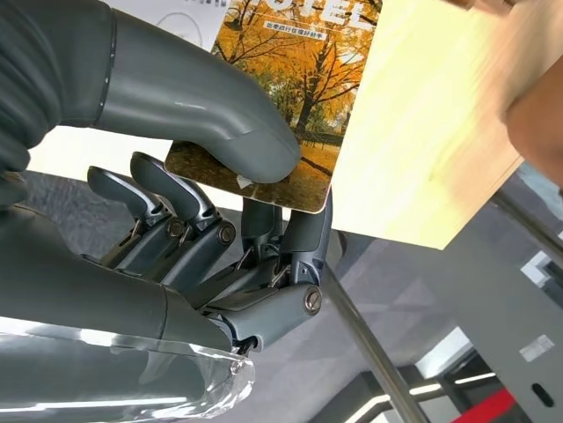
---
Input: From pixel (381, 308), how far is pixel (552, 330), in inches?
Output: 59.5
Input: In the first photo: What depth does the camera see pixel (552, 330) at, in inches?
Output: 31.5
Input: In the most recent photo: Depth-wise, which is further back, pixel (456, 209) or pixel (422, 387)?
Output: pixel (422, 387)
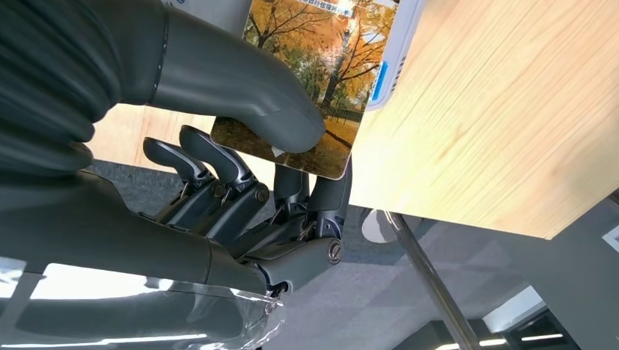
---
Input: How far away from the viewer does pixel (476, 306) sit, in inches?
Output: 107.6
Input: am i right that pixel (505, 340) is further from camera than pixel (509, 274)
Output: yes
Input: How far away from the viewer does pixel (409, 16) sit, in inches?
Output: 7.2
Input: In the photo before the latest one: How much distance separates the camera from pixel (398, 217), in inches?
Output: 17.8
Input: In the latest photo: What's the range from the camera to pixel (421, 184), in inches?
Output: 11.6
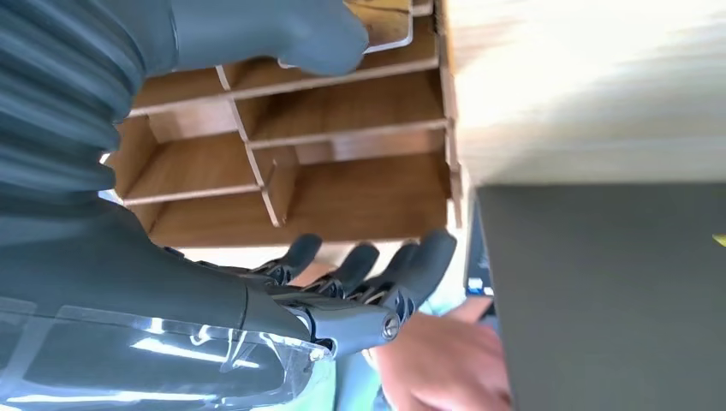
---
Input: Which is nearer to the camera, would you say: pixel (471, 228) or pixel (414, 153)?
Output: pixel (414, 153)
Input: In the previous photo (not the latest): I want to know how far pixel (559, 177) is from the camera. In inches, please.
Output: 13.8
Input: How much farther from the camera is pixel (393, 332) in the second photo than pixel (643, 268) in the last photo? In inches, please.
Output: 92.0
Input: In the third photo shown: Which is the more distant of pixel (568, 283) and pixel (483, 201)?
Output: pixel (483, 201)
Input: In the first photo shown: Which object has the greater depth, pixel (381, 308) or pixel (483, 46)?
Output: pixel (381, 308)
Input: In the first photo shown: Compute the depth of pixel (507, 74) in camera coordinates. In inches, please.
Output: 14.7
